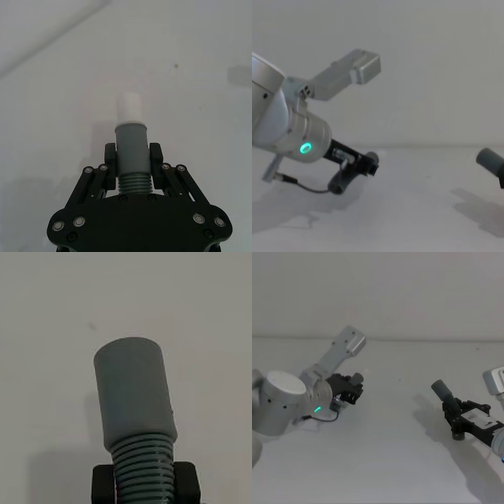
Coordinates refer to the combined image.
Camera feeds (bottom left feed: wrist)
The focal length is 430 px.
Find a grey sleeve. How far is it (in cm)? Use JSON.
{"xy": [133, 385], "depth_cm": 17.1}
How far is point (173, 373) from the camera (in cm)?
24.2
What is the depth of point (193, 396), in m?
0.23
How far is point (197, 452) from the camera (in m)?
0.22
